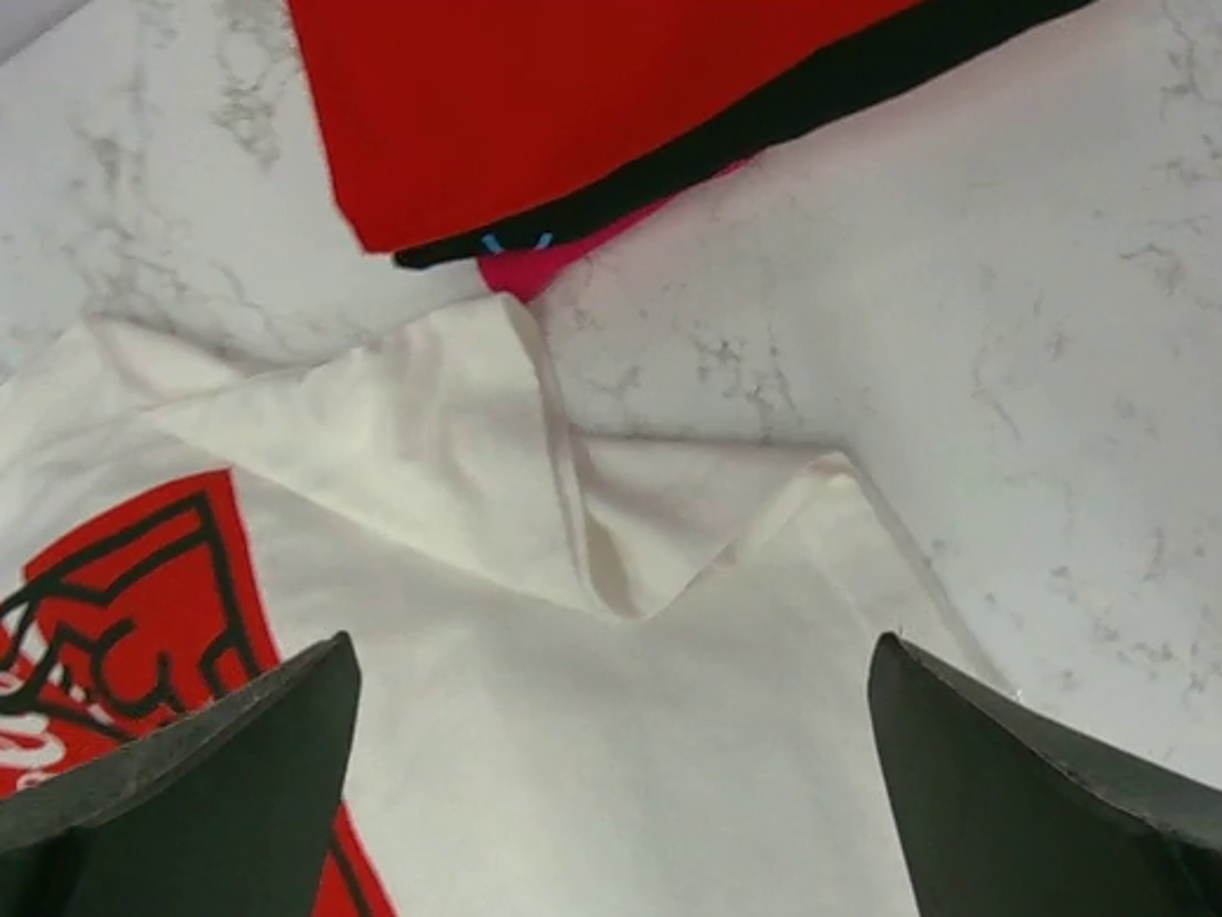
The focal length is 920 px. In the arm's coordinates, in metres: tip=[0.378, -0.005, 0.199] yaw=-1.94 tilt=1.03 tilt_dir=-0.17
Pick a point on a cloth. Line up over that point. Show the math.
Cloth: pixel (614, 882)
Spot straight below the gripper: (776, 662)
Gap right in the image ≈ -0.061 m
Gap up in the image ≈ -0.080 m
Image right, in the arm's axes = (cos(yaw), sin(yaw)) = (cos(-1.94), sin(-1.94)) = (-0.361, -0.933)
Image up, in the arm's axes = (-sin(yaw), cos(yaw)) = (0.933, -0.361)
Move = gap right * image right + gap up * image up = -0.061 * (-0.361, -0.933) + (-0.080) * (0.933, -0.361) = (-0.053, 0.086) m
New position = tip + move = (0.378, -0.005) + (-0.053, 0.086) = (0.325, 0.081) m
Length of the move = sqrt((-0.053)^2 + 0.086^2) = 0.101 m
Lined up before moving (within 0.02 m)? 0.101 >= 0.02, so no
